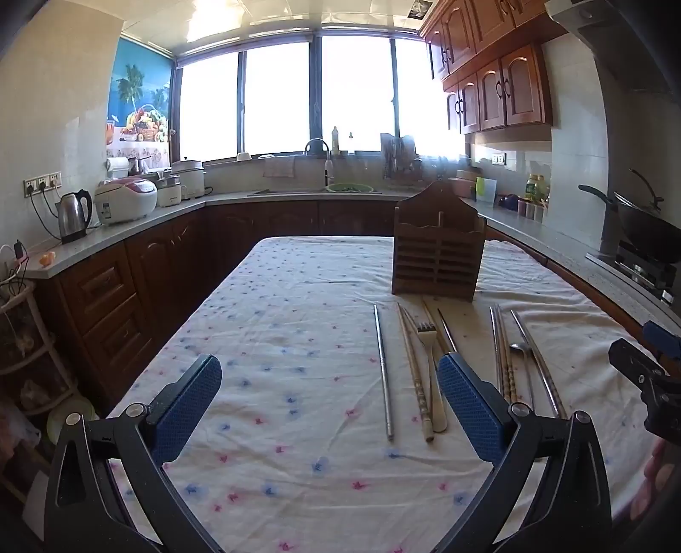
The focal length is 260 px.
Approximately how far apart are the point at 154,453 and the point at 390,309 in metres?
0.35

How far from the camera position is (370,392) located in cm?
23.0

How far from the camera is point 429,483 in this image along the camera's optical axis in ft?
0.45

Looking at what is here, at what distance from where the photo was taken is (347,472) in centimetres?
15.3

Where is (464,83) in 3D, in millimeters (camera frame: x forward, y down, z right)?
(1214, -1320, 923)

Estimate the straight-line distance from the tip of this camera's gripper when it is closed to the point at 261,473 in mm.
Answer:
121

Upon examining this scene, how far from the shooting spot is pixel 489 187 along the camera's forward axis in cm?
119.3

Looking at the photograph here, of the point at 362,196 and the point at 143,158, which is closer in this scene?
the point at 362,196

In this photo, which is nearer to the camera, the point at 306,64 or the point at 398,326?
the point at 398,326

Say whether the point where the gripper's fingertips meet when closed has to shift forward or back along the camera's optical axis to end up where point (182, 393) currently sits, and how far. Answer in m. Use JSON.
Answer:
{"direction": "back", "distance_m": 0.058}

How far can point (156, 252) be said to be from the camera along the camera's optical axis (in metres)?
1.03

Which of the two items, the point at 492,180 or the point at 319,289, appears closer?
the point at 319,289

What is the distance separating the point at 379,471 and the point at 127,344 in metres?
1.08

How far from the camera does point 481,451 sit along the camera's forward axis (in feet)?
0.19

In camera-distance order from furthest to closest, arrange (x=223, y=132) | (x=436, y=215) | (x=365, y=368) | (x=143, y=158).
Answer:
(x=223, y=132) > (x=143, y=158) > (x=436, y=215) > (x=365, y=368)

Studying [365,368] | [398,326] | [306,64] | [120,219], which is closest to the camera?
[365,368]

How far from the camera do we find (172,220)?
1147 millimetres

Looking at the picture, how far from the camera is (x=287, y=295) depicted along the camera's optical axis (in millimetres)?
413

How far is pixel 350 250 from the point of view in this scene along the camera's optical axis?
2.063ft

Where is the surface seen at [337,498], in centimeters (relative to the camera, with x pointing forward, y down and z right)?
(13.4, 15.0, 0.7)

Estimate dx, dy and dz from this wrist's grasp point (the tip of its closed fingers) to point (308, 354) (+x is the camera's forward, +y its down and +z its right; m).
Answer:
(0.154, 0.049, -0.021)

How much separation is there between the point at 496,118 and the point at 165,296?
76.94 inches

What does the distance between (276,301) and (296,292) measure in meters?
0.04

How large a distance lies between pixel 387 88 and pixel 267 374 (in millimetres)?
2314

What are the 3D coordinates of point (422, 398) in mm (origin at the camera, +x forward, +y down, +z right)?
(215, 111, 88)

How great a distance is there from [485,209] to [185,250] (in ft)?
5.15

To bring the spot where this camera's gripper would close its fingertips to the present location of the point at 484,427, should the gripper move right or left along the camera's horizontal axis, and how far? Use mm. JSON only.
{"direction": "right", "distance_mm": 49}
